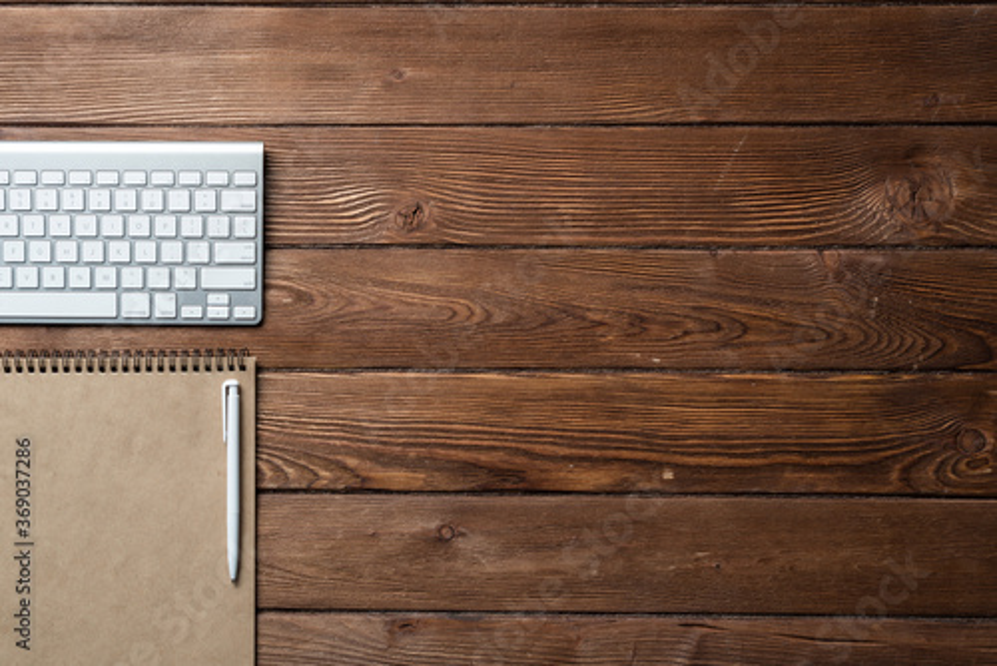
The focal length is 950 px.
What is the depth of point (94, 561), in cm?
67.1
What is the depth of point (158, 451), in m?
0.67
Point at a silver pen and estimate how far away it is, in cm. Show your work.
Pixel: (232, 467)
Opposite edges: (230, 379), (234, 581)
Apparent span = √((234 - 230)² + (581 - 379)²) = 202 px
Actual span ≈ 14.2 cm
Depth = focal length · actual span / apparent span = 950 · 14.2 / 202 = 66.8 cm
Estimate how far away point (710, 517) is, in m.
0.68
